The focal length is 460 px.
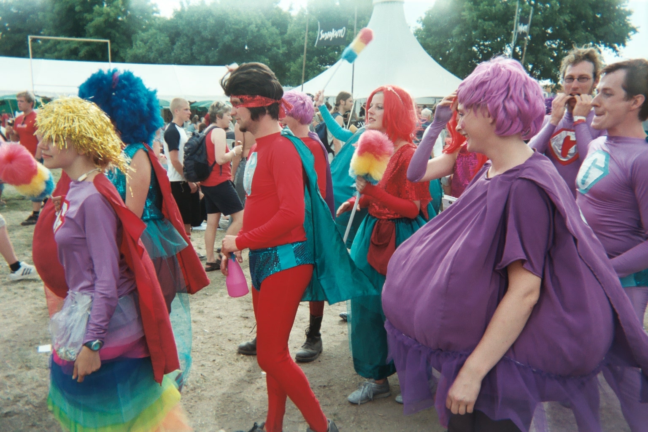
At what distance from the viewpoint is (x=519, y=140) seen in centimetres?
144

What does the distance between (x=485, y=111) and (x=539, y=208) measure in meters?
0.33

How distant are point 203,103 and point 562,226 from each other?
28.3 m

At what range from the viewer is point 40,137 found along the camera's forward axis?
6.68ft

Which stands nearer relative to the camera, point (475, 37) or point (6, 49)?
point (475, 37)

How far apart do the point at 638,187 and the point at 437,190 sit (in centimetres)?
128

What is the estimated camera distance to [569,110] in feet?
8.67

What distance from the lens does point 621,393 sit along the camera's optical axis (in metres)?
1.44

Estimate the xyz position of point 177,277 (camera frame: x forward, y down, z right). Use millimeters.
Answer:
(2826, 375, -895)

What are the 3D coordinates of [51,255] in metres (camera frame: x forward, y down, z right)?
(2.28, 0.19, -1.34)

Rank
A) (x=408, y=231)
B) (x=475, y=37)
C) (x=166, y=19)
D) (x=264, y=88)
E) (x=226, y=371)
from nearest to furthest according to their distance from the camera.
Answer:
1. (x=264, y=88)
2. (x=408, y=231)
3. (x=226, y=371)
4. (x=475, y=37)
5. (x=166, y=19)

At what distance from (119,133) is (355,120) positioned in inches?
494

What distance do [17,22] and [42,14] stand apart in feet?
14.8

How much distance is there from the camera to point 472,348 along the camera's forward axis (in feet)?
4.61

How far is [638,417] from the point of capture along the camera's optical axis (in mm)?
1459

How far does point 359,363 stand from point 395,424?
0.43 meters

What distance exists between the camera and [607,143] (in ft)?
7.84

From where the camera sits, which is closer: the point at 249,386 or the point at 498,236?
the point at 498,236

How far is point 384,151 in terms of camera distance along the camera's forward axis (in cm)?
263

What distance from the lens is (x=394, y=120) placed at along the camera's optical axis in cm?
296

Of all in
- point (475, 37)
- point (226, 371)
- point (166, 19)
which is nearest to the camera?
point (226, 371)

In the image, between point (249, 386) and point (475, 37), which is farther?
point (475, 37)

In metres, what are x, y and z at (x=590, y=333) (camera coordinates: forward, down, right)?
(1.29, 0.33, 0.74)
